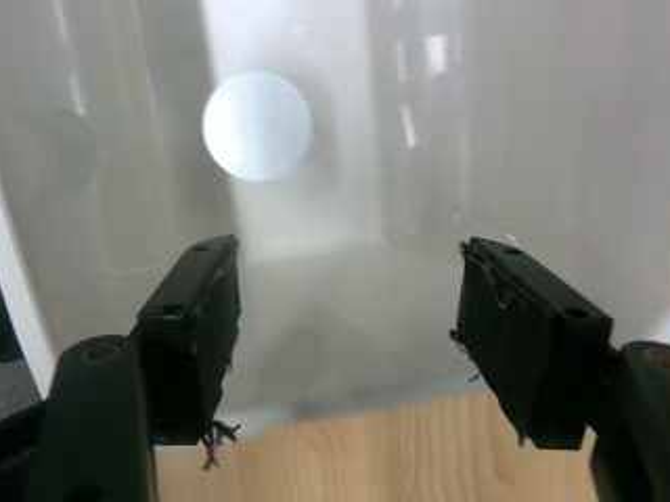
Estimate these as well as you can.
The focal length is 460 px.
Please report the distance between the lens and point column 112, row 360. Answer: 65 mm
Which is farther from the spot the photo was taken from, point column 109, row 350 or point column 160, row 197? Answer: point column 160, row 197
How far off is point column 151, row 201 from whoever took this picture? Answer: 222 mm
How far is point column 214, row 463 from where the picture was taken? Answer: 262 mm
